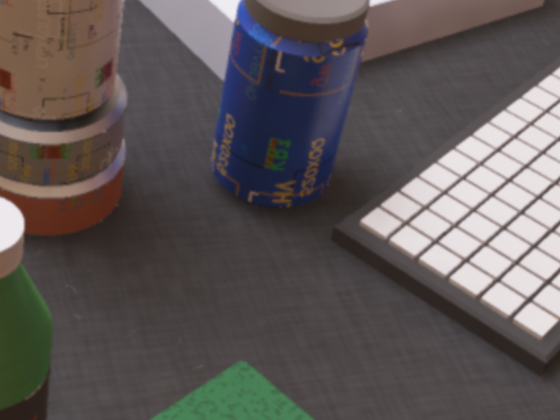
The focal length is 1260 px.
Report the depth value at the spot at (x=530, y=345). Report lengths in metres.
around 0.637 meters
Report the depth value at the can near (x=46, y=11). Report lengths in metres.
around 0.567 meters
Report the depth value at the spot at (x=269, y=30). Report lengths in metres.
around 0.630 meters
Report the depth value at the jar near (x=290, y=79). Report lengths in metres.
around 0.639 meters
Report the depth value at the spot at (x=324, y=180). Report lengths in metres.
around 0.702 meters
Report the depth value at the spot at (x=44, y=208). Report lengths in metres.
around 0.636 meters
